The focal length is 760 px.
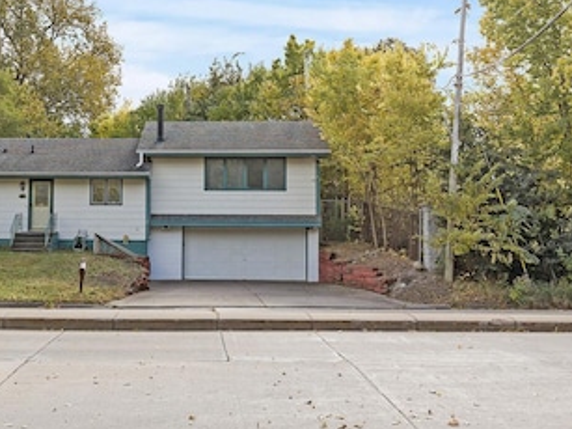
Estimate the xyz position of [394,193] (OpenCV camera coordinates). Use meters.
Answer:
(3.42, -0.70, 25.68)

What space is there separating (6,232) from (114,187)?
14.0 feet

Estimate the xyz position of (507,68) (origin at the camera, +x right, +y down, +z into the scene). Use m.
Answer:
(5.95, -4.00, 22.08)

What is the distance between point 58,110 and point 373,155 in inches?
1060

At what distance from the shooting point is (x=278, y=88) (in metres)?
41.7

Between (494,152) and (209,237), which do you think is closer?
(494,152)

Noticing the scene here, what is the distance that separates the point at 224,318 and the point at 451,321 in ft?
14.0

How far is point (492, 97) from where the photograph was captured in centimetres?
2330

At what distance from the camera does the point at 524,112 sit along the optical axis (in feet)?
64.2

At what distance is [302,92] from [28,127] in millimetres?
14438

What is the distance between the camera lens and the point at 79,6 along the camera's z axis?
4542 centimetres

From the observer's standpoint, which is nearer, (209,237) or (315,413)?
(315,413)

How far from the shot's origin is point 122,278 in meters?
20.8

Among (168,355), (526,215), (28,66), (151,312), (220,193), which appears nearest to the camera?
(168,355)

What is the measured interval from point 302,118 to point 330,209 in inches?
369

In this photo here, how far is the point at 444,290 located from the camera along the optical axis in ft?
61.8

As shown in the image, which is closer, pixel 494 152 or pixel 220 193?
pixel 494 152

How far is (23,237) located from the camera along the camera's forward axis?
85.6 feet

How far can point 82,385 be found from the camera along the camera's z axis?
27.0ft

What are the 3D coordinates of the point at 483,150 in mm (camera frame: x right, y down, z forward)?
(4898, -1630, 20344)

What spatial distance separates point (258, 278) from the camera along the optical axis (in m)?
28.3

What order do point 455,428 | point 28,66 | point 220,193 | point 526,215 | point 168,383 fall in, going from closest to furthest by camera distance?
point 455,428, point 168,383, point 526,215, point 220,193, point 28,66

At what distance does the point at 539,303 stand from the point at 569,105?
4754mm
